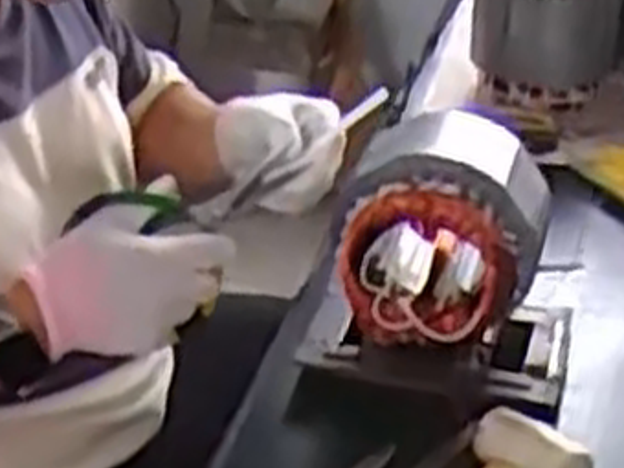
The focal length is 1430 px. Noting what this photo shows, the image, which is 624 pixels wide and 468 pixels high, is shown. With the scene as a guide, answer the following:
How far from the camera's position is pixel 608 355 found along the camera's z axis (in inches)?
44.68

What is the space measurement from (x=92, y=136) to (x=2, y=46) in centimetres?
11.9

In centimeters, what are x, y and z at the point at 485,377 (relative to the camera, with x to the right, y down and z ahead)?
(12.4, 10.3, 103.0)

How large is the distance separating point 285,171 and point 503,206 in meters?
0.152

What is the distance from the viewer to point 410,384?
3.440 ft

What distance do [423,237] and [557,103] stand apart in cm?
39.4

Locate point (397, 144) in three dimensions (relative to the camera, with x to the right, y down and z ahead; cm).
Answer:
(6.0, -6.3, 100.7)

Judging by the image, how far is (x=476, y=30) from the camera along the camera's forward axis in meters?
1.500

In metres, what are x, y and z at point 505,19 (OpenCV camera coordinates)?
(0.192, -0.213, 1.422)

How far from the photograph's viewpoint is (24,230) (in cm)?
104.0

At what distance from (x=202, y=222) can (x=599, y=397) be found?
32.2 cm

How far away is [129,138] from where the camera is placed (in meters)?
1.185

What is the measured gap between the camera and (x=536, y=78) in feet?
4.751

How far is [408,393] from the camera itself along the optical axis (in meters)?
1.044

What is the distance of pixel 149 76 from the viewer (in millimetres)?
1237

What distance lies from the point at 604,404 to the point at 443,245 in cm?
17.2

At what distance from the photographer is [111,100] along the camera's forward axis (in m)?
1.152
